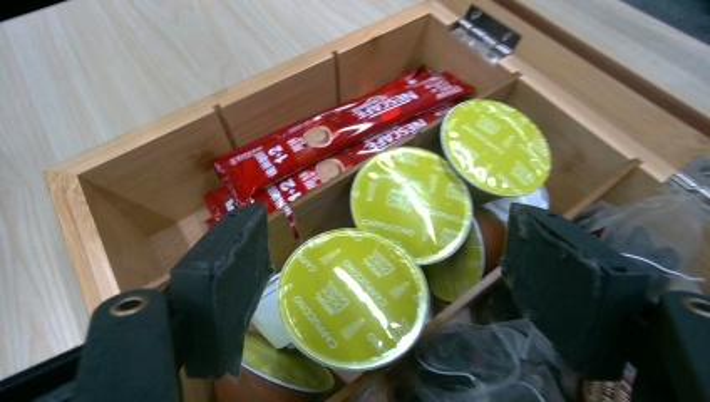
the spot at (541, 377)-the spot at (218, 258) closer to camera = The spot at (218, 258)
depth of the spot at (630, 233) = 5.7 inches
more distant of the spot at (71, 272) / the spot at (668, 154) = The spot at (71, 272)
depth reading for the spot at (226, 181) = 7.6 inches
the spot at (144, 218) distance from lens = 7.9 inches
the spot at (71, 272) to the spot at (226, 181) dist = 4.5 inches
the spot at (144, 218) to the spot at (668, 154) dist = 10.3 inches
